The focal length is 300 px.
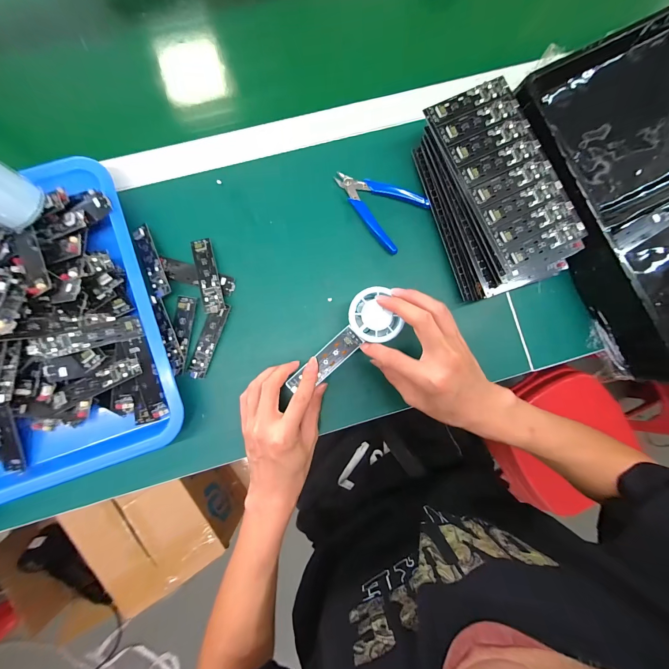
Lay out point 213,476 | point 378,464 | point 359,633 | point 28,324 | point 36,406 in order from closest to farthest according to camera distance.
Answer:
point 359,633 < point 28,324 < point 36,406 < point 378,464 < point 213,476

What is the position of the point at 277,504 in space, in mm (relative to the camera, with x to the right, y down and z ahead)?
(-58, 174, 304)

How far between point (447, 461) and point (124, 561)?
59.1 centimetres

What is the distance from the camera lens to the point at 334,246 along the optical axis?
1.201 feet

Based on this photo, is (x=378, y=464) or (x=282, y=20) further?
(x=282, y=20)

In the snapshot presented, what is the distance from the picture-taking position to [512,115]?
32.4 centimetres

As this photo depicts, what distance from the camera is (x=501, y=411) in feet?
0.95

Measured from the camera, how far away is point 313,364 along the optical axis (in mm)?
320

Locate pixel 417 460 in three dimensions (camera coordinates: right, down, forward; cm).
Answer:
(12.4, 19.0, 44.6)

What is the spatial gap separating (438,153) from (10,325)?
1.480 feet

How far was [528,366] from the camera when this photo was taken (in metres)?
0.37

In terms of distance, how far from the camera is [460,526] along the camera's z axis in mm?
301

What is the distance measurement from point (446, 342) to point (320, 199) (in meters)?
0.23

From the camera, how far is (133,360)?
0.31 metres

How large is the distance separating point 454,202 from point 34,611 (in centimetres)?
139.3

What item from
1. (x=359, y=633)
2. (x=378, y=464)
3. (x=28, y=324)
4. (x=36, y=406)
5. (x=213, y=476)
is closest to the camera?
(x=359, y=633)

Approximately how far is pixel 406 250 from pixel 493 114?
165 mm

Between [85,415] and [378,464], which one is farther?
[378,464]

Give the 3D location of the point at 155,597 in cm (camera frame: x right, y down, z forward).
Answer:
(-31.7, 46.7, 52.7)

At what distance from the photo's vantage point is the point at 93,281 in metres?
0.32

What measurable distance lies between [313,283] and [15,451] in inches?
14.58

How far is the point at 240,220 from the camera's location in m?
0.37

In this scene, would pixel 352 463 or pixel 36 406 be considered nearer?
pixel 36 406
